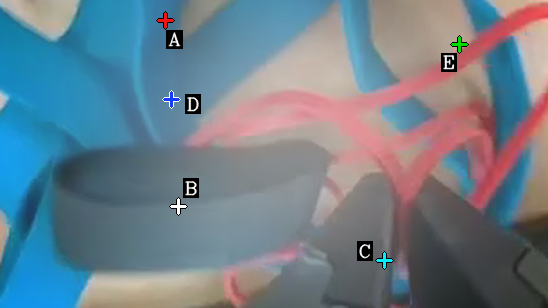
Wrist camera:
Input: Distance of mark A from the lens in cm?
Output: around 11.6 cm
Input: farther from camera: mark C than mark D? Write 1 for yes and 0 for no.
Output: 0
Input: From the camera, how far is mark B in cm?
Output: around 10.7 cm
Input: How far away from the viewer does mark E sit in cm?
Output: around 12.6 cm
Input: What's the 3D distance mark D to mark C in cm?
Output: around 7.2 cm
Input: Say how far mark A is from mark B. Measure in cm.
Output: around 3.7 cm
